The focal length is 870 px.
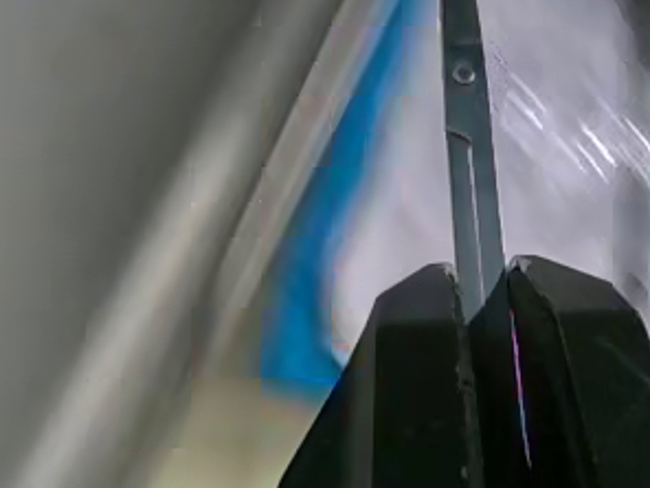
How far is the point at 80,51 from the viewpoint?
0.228 meters

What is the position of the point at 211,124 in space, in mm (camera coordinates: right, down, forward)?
(-27, -29, 214)

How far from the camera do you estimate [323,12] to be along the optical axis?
0.224m

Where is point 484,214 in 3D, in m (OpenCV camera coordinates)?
(0.020, -0.004, 0.107)

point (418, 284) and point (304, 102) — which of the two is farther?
point (304, 102)

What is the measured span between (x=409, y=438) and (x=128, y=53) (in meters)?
0.182

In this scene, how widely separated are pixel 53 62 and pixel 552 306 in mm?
184

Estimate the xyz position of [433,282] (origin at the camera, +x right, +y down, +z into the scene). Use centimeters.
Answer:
(1.1, 0.4, 8.8)

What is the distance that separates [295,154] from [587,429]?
0.150 metres

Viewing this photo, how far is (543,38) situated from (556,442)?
171mm

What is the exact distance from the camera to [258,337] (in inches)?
7.34

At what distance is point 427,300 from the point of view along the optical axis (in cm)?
8.3

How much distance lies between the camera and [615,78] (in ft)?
0.703

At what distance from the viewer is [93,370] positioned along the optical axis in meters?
0.186

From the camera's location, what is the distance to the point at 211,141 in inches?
8.30

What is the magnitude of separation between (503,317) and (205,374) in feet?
0.338

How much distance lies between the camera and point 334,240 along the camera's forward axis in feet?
0.632

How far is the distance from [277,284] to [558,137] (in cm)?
7.7

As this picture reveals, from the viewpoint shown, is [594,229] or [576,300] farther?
[594,229]

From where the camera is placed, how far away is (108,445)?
0.173 metres
